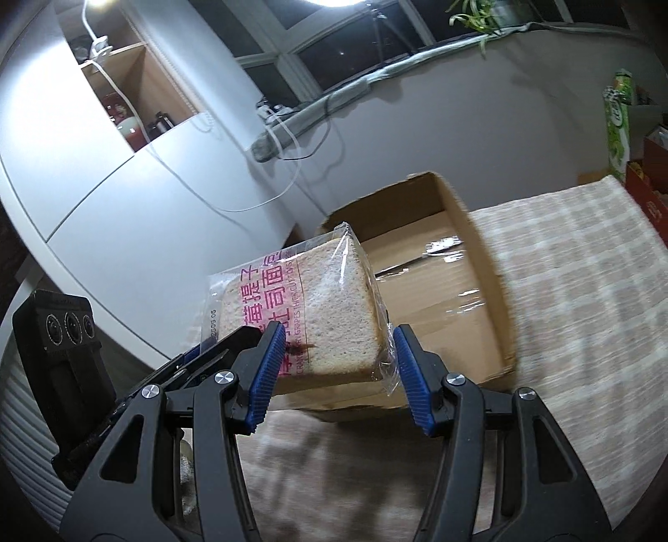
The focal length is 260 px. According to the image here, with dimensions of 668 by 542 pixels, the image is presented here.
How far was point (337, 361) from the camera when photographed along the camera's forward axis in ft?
0.356

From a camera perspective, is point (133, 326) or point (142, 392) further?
point (133, 326)

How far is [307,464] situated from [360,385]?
137mm

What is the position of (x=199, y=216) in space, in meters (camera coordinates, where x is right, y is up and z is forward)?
(-0.346, 0.119, 0.587)

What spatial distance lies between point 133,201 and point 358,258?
568mm

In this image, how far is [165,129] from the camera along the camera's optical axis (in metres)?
0.624

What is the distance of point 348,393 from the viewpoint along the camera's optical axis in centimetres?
12.2

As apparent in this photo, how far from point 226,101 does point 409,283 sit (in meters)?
0.830

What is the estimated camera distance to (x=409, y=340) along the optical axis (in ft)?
0.319

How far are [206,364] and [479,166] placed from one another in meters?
0.711

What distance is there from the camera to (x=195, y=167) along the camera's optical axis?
1.930 ft

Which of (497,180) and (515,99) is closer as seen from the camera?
(515,99)

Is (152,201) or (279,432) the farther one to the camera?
(152,201)

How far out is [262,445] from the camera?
209 millimetres

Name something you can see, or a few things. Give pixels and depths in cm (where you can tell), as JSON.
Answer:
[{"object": "open cardboard box", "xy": [471, 291], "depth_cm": 21.5}, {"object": "bread", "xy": [317, 320], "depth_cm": 12.0}, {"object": "checked tablecloth", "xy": [584, 291]}]

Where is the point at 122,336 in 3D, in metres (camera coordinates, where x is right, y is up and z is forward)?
(-0.422, -0.146, 0.363)

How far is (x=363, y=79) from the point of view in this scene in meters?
0.496

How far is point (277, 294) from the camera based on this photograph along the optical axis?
13.4 cm
